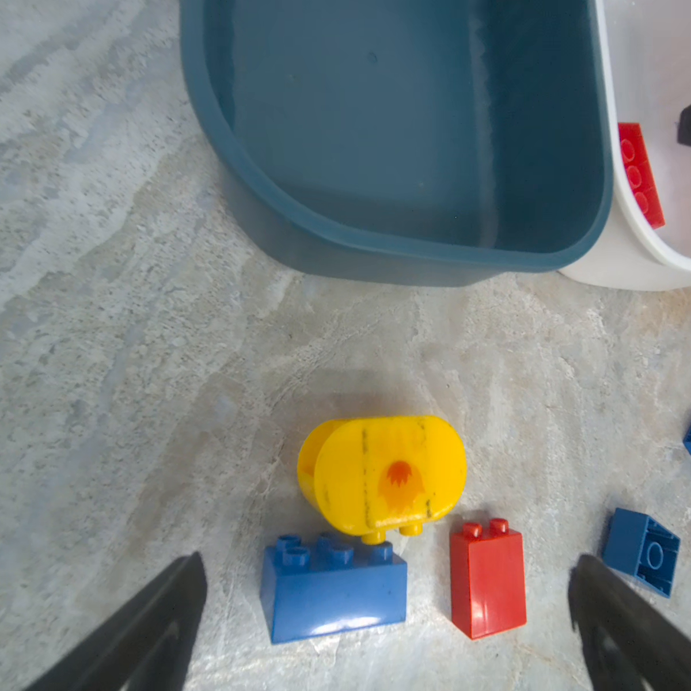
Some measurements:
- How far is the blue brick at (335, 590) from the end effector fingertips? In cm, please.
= 4.9
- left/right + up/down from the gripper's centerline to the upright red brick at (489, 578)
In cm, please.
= 4.8 right, then 7.6 down
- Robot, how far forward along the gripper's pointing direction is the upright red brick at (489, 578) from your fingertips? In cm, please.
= 5.3
